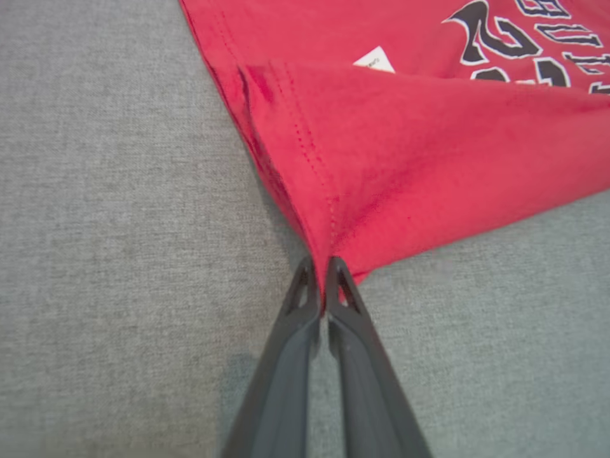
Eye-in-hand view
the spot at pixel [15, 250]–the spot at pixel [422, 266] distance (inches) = 6
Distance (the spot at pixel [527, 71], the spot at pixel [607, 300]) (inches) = 6
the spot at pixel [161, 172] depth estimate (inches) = 5
